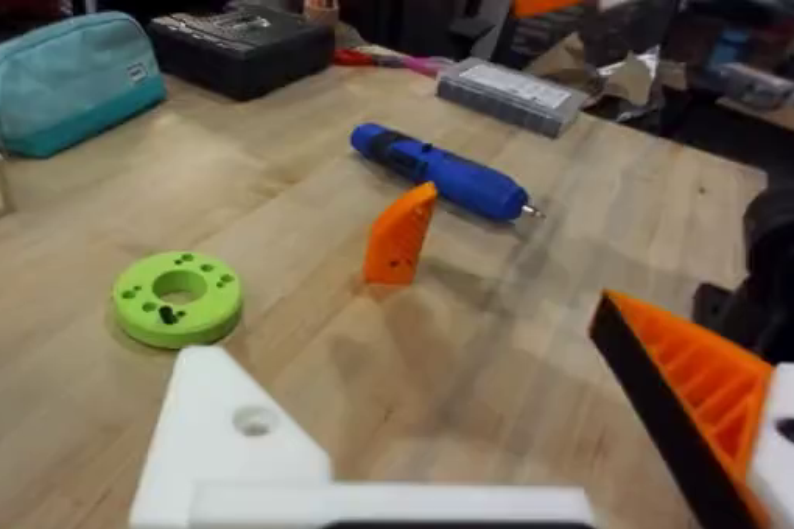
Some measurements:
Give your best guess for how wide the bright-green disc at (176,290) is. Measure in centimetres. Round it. 8
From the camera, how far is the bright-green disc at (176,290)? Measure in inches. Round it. 16
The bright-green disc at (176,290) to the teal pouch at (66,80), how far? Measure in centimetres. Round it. 28
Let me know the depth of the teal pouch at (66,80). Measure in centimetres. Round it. 55
